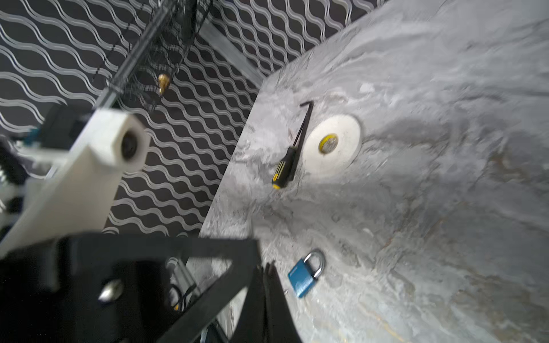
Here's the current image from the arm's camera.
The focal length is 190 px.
Prompt: Turn the image upside down: which of the white tape roll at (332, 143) or the blue padlock would now appear lower?
Response: the white tape roll

Prompt: If a loop walks image rows from top to bottom, which of the blue padlock or the white tape roll does it hit last?
Response: the blue padlock

Prompt: If I'm setting the white tape roll down, will it need more room than the blue padlock?
Response: yes

Prompt: If the blue padlock and the white tape roll were moved into a crowded drawer, which would need the larger clear patch, the blue padlock or the white tape roll?
Response: the white tape roll

